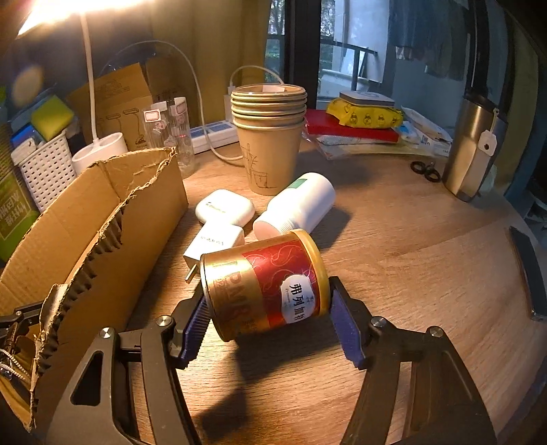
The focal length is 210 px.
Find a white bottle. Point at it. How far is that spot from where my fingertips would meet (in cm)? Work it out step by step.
Where the fingertips would meet: pixel (272, 281), depth: about 12.9 cm
White bottle: pixel (297, 205), depth: about 15.9 cm
Ahead = object depth - fingertip depth = 15.9 - 12.9 = 3.0 cm
Right of the fingertips: about 2.0 cm
Down from the fingertips: about -5.0 cm
Distance = sqrt(ahead^2 + right^2 + down^2) = sqrt(3.0^2 + 2.0^2 + (-5.0)^2) = 6.2 cm
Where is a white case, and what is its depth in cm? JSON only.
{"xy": [226, 207], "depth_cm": 18.7}
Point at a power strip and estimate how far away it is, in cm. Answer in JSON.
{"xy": [212, 132], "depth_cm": 31.9}
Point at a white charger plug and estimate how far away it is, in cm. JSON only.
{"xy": [215, 243], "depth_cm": 15.5}
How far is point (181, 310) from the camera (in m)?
0.08
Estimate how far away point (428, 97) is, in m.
1.44
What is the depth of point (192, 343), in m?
0.07
